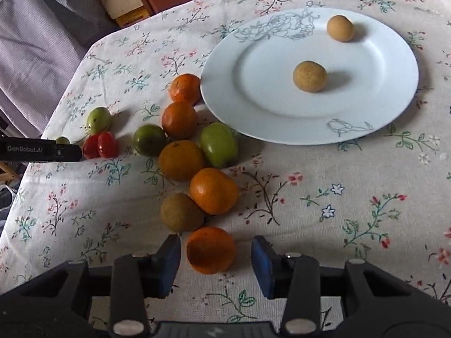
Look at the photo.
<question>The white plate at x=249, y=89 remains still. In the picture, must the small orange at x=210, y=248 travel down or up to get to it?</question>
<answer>up</answer>
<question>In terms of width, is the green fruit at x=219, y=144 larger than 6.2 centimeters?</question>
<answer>no</answer>
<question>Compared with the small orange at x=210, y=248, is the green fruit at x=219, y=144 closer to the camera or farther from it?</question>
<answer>farther</answer>
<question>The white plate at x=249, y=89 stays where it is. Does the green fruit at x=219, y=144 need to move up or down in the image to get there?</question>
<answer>up</answer>
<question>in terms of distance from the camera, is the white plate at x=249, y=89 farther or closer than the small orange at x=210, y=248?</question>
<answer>farther</answer>
